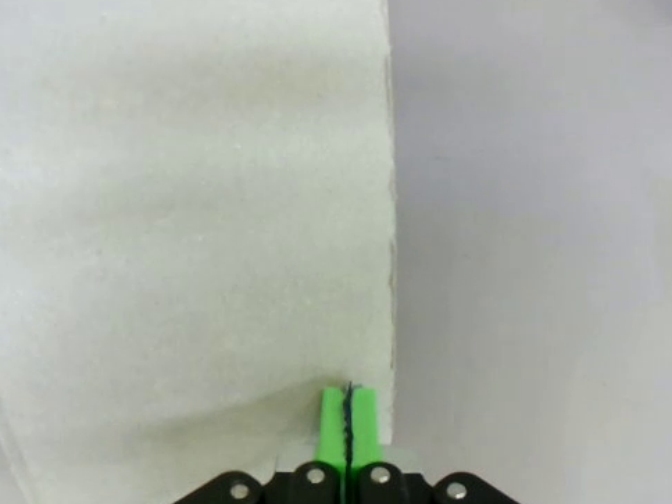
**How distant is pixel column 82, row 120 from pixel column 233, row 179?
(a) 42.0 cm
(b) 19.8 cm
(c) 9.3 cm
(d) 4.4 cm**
d

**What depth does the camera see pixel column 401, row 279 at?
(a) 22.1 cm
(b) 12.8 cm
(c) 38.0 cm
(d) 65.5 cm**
a

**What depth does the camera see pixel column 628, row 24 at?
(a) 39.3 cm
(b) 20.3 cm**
b

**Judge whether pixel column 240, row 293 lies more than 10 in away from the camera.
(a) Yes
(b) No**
b

